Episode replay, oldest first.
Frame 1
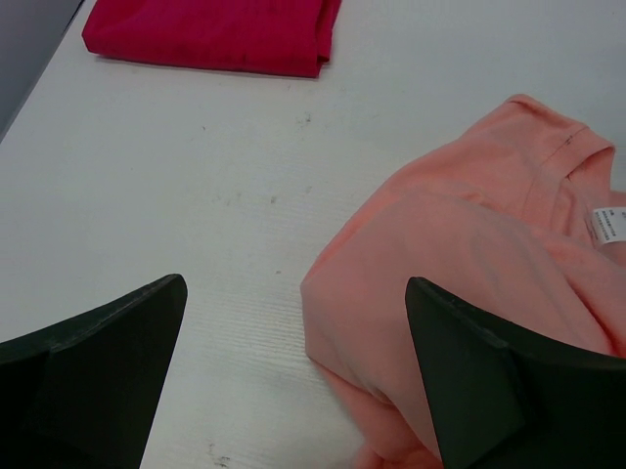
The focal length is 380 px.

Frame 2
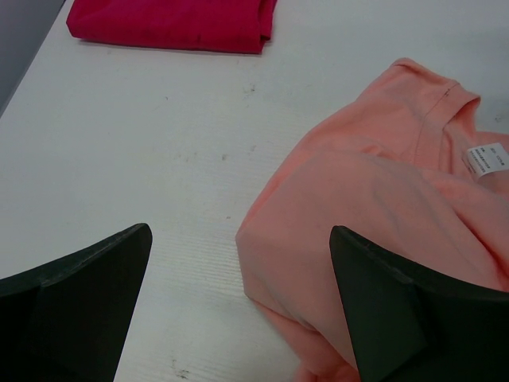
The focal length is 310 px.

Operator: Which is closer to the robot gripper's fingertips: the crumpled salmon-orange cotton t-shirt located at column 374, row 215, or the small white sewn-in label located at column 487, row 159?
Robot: crumpled salmon-orange cotton t-shirt
